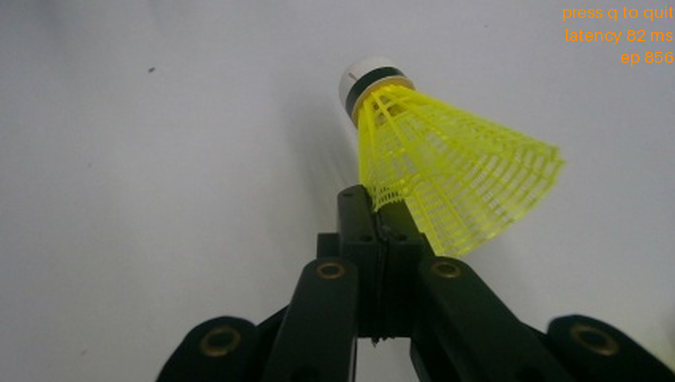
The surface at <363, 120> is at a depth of 10.5 cm.
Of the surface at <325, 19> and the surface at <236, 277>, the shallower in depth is the surface at <236, 277>.
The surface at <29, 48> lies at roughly 16.1 cm from the camera.
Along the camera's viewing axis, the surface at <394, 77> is 10.4 cm out.
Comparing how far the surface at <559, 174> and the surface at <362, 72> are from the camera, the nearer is the surface at <362, 72>.
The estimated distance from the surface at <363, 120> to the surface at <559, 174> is 14.2 cm.
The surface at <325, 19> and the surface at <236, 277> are 14.4 cm apart.
